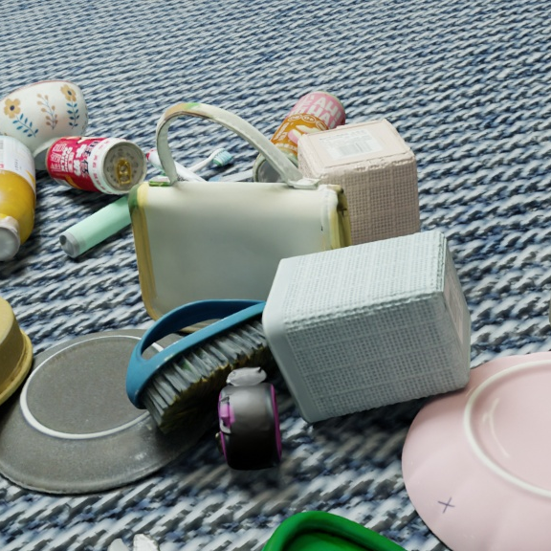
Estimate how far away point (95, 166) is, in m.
0.85
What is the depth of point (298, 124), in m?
0.85
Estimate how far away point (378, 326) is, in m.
0.53
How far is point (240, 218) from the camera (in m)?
0.62
